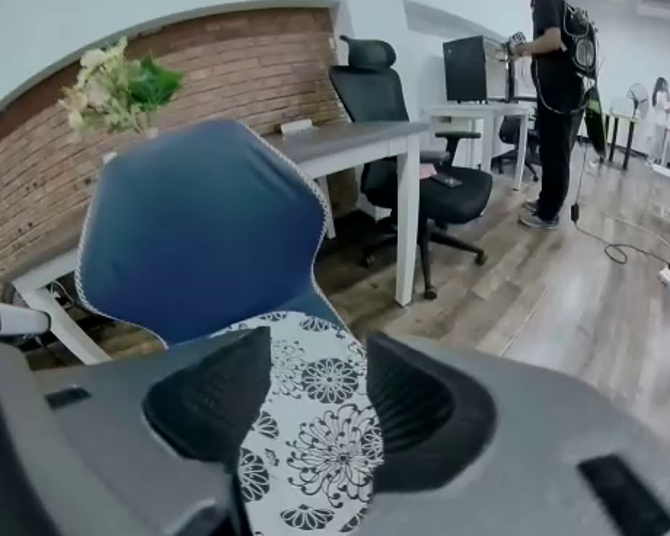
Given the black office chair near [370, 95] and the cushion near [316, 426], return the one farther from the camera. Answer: black office chair
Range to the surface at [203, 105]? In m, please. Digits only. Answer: 0.782
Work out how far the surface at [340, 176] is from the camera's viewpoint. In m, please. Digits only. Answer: 1.380
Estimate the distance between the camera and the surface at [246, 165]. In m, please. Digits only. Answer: 0.326
